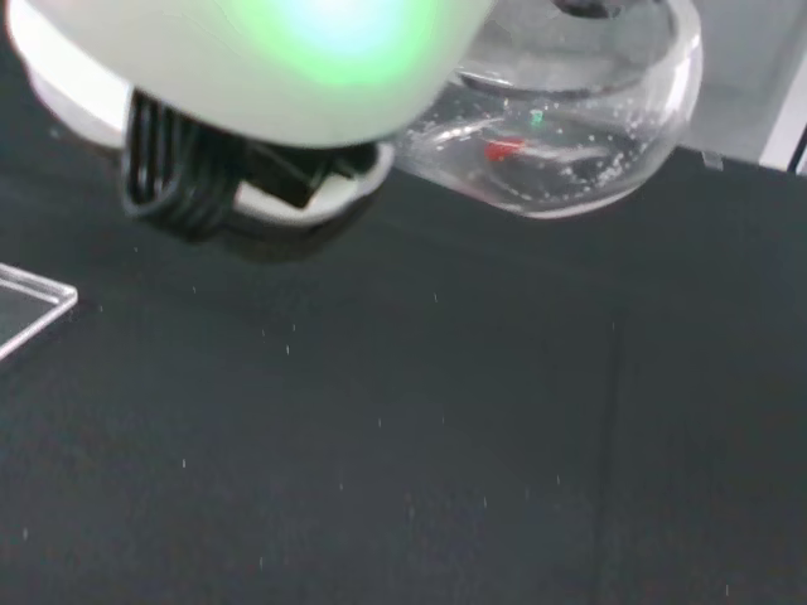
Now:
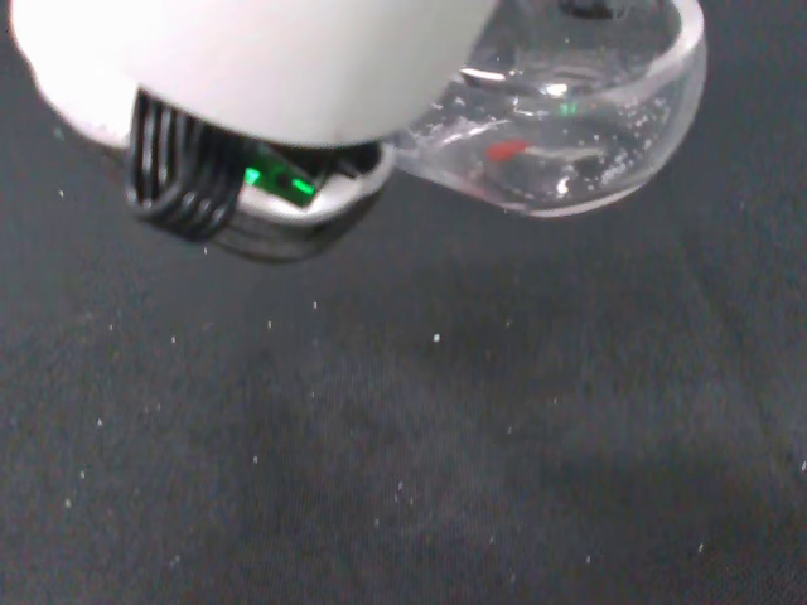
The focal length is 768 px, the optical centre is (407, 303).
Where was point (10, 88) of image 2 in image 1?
[184, 338]
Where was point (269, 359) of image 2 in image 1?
out of view
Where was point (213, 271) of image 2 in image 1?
[269, 586]
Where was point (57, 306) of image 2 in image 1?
[161, 577]
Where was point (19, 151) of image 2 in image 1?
[174, 409]
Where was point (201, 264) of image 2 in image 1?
[263, 575]
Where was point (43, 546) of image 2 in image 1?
out of view
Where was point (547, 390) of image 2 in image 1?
out of view
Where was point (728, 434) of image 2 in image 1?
out of view
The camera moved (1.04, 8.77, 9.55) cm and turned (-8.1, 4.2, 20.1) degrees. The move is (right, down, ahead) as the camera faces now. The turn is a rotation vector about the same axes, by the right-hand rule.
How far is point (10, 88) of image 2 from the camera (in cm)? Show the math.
In image 1: (184, 338)
Lens distortion: small
Corrected for the turn = (184, 338) rotated by (8.1, -4.2, -20.1) degrees = (131, 317)
Shift in y = 317 - 88 = 229 px
Pixels from centre = 317 - 303 = 14 px
Depth = (focal length * move down - pixels from centre * move ahead) / shift = (768 * 8.77 - 14 * 9.55) / 229 = (6735.36 - 133.7) / 229 = 6601.66 / 229 = 28.8 cm
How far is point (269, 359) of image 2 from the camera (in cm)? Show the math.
In image 1: out of view, so can't triangulate
Estimated depth ≈ 17.5 cm
